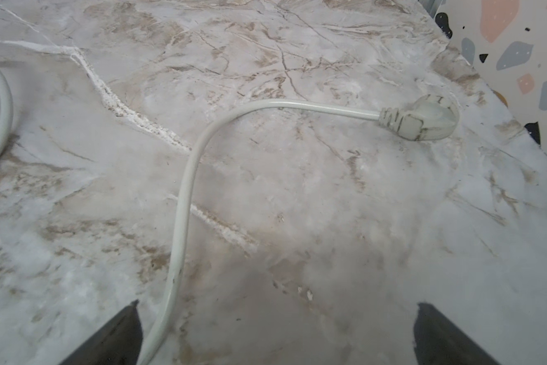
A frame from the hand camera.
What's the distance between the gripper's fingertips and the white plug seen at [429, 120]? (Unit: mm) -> roughly 174 mm
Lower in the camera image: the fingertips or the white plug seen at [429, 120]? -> the fingertips
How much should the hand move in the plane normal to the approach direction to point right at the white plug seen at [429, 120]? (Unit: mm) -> 109 mm to the right and 21 mm up
